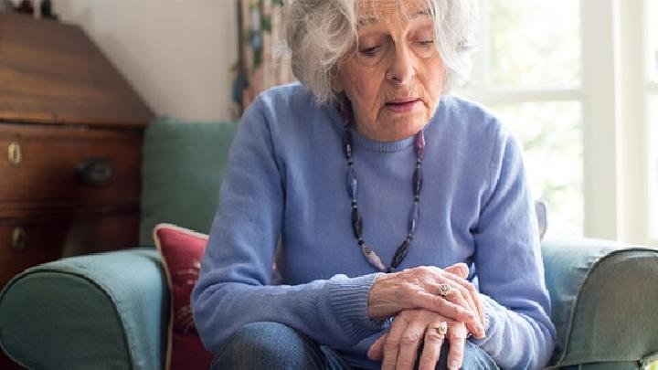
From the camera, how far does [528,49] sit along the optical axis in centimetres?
240

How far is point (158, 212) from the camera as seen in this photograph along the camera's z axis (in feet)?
6.79

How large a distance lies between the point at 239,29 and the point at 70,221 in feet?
2.55

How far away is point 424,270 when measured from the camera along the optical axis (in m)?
1.14

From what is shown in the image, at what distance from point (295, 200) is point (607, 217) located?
117 centimetres

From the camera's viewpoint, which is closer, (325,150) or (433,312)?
(433,312)

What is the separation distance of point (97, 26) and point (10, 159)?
0.88 m

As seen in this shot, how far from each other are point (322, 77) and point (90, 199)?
1.04 metres

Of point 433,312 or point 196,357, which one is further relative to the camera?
point 196,357

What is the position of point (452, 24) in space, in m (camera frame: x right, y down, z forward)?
(0.22, -0.29, 1.38)

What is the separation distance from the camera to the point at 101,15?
2641 mm

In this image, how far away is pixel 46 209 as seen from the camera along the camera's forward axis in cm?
203

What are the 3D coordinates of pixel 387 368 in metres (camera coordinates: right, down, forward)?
(0.09, 0.27, 1.11)

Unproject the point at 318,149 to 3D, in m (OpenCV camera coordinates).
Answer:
(-0.02, -0.07, 1.46)

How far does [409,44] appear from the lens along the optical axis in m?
1.36

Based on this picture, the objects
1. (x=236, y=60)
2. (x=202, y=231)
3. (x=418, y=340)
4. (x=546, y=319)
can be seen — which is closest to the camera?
(x=418, y=340)

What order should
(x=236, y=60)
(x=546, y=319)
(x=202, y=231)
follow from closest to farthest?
(x=546, y=319) < (x=202, y=231) < (x=236, y=60)

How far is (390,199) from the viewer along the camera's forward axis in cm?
142

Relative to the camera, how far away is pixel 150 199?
209 cm

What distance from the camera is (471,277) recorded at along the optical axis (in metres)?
1.47

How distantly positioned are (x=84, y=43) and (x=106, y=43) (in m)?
0.19

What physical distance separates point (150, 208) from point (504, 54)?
1205 mm
